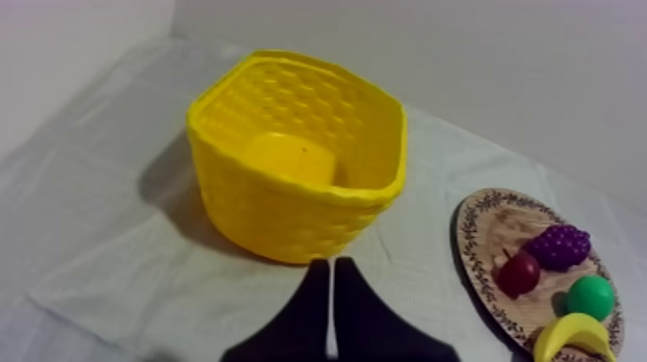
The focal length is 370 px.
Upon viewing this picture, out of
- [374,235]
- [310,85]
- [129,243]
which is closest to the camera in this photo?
[129,243]

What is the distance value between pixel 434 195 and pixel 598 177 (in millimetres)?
543

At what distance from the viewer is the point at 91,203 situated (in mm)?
314

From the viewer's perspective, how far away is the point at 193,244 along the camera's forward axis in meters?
0.32

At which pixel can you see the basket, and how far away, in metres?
(288, 183), 0.254 metres

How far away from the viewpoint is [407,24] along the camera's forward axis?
2.011 ft

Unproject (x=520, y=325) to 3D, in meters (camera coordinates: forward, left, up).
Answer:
(0.337, -0.211, -0.151)

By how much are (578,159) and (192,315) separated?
812 millimetres

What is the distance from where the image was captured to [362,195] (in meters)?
0.26

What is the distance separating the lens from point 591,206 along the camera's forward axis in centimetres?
62.8

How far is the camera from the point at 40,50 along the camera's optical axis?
12.98 inches

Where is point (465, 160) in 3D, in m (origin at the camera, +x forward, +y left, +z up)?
(0.595, -0.239, 0.040)

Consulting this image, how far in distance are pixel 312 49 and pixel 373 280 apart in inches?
18.47

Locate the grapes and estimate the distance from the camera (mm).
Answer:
(558,245), 423 mm

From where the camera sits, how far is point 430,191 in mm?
496

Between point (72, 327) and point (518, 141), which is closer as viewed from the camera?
point (72, 327)

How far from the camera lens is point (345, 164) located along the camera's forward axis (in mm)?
469

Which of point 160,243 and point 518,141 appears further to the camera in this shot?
point 518,141

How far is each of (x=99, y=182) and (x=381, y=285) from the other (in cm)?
30.7
